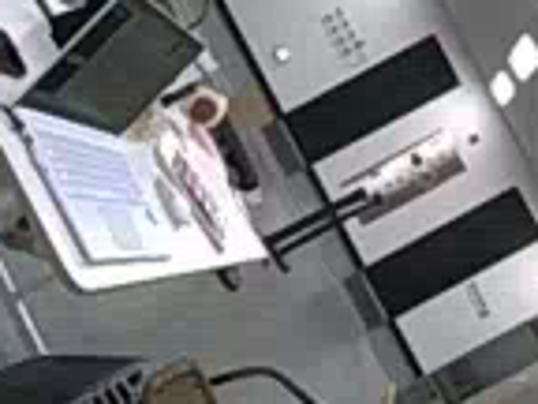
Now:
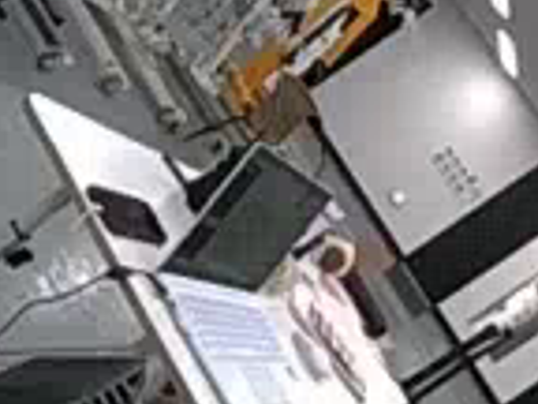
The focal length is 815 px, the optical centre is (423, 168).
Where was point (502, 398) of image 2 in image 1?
[367, 259]
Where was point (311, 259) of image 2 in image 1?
[181, 108]
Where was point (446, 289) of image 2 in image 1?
[322, 151]
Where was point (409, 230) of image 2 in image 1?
[290, 87]
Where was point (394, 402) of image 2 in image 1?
[253, 253]
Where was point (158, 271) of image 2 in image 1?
[15, 104]
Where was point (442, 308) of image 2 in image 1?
[317, 169]
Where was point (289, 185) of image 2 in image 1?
[160, 32]
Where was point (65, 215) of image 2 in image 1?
out of view
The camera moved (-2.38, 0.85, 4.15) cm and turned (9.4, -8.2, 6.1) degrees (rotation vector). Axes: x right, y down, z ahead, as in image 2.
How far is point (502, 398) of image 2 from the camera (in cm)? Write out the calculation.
In image 1: (367, 259)
Lens distortion: small
Without the rotation = (367, 259) rotated by (-9.4, 8.2, -6.1) degrees = (502, 398)
Shift in x = 502 − 502 = 0 px, too small to triangulate
Estimated depth ≈ 878.8 cm
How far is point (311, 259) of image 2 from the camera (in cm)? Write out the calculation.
In image 1: (181, 108)
Lens distortion: small
Without the rotation = (181, 108) rotated by (-9.4, 8.2, -6.1) degrees = (305, 261)
Shift in x = 305 − 311 = -6 px, too small to triangulate
Estimated depth ≈ 203.7 cm
